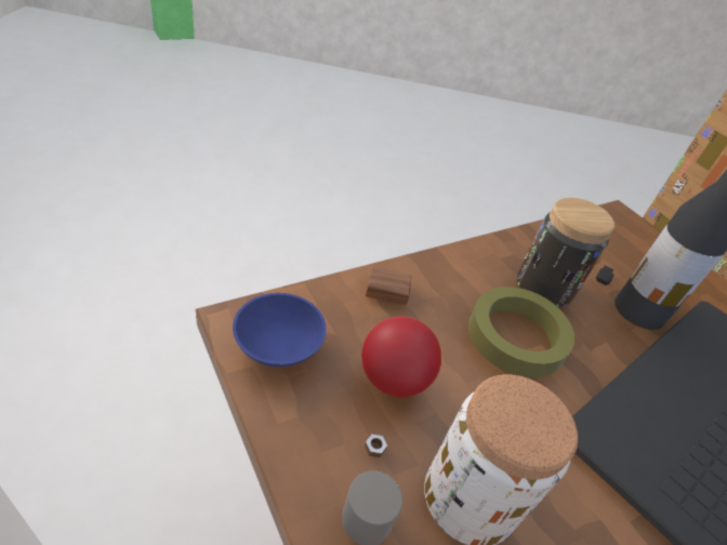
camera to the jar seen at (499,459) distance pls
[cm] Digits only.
32.7
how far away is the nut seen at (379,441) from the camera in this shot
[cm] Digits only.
45.2
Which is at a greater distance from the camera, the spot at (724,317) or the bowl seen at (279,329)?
spot at (724,317)
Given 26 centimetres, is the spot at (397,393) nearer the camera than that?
no
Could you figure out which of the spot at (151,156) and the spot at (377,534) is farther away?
spot at (151,156)
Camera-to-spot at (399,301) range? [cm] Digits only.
57.8
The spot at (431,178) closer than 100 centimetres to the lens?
no
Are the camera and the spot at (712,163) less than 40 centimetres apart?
no
